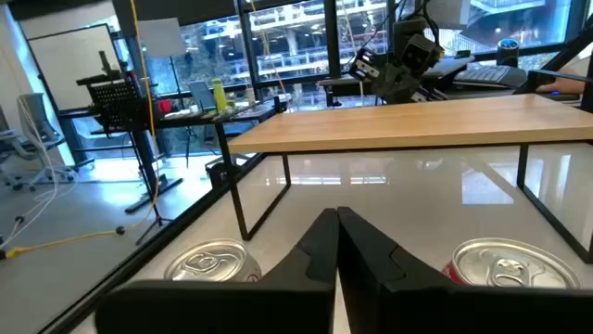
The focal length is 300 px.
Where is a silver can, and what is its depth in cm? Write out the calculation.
Pixel: (217, 261)
Edges: (173, 260), (255, 260)
Size in pixels = 255 - 173 = 82 px
Real size: about 5.2 cm
Depth = focal length * real size / size in pixels = 300 * 5.2 / 82 = 19.0 cm
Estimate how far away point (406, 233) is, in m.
0.402
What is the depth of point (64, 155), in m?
4.090
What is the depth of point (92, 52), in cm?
335.8
